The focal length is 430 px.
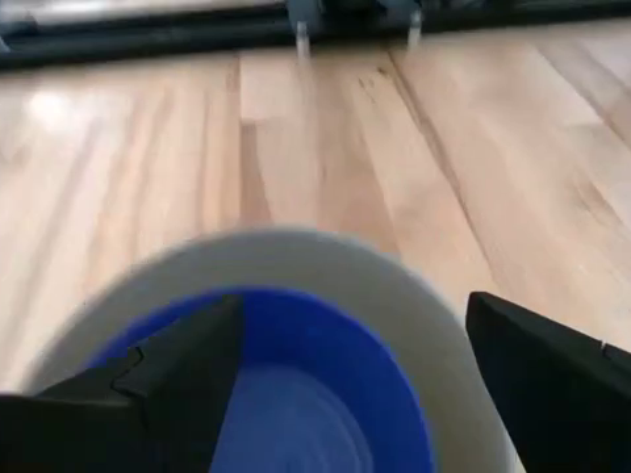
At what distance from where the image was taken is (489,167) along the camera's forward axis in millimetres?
292

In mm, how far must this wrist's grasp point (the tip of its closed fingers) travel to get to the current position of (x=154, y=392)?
59

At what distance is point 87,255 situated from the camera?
0.835ft

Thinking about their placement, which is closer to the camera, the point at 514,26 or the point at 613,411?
the point at 613,411

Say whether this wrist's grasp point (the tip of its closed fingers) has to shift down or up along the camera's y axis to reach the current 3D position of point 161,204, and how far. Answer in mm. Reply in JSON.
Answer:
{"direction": "up", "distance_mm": 41}

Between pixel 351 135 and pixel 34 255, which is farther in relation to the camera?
pixel 351 135

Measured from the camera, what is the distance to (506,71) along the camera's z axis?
37.5cm

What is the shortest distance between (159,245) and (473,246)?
18.7 centimetres

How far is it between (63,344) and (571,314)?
233 mm

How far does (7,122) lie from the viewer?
1.146 feet

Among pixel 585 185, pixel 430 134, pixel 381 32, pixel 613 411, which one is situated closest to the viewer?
pixel 613 411

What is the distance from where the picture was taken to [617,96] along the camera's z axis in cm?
34.4

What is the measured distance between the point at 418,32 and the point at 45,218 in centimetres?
35.2

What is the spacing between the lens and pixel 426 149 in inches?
12.10

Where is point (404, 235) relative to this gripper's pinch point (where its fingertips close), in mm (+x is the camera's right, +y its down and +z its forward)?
(42, -20, 145)

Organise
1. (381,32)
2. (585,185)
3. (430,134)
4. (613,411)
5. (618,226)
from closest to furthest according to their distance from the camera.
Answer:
(613,411), (618,226), (585,185), (430,134), (381,32)

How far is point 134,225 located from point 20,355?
94 mm

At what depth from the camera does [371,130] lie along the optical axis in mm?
324

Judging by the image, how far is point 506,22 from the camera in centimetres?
42.6

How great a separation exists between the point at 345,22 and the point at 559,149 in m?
0.227

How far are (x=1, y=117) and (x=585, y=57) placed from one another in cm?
51.7

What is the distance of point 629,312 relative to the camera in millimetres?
216

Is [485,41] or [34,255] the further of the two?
[485,41]

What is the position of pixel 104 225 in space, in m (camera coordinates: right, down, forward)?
(-0.134, -0.007, 0.270)

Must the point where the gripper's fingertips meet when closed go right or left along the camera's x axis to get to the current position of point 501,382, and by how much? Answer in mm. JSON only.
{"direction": "right", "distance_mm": 28}

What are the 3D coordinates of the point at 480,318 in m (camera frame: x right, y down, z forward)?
(0.039, 0.019, 0.099)

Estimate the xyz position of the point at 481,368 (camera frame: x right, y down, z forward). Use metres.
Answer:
(0.039, 0.031, 0.100)
